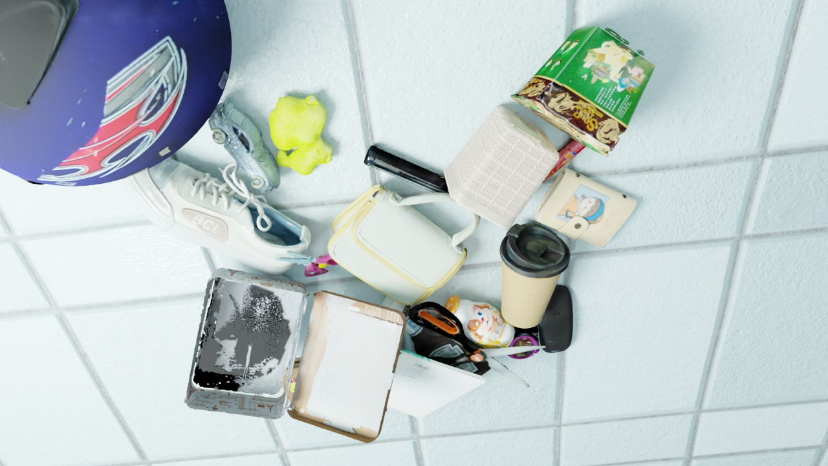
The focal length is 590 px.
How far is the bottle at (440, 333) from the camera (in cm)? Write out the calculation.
Edge pixels: (405, 334), (489, 363)
True span ≈ 13.5 cm
Span in the image = √((489 - 405)² + (363 - 334)²) = 89 px
Distance from the camera = focal length · true span / span in the image = 590 · 13.5 / 89 = 89.5 cm
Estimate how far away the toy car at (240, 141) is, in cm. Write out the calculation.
Edge pixels: (214, 110), (278, 186)
True span ≈ 12.0 cm
Span in the image = √((278 - 214)² + (186 - 110)²) = 99 px
Distance from the camera = focal length · true span / span in the image = 590 · 12.0 / 99 = 71.5 cm
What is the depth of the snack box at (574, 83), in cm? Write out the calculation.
Edge pixels: (537, 70), (626, 129)
True span ≈ 11.8 cm
Span in the image = √((626 - 537)² + (129 - 70)²) = 107 px
Distance from the camera = focal length · true span / span in the image = 590 · 11.8 / 107 = 65.1 cm
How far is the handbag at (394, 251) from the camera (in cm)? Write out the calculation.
Edge pixels: (350, 203), (457, 272)
True span ≈ 16.7 cm
Span in the image = √((457 - 350)² + (272 - 203)²) = 127 px
Distance from the camera = focal length · true span / span in the image = 590 · 16.7 / 127 = 77.6 cm
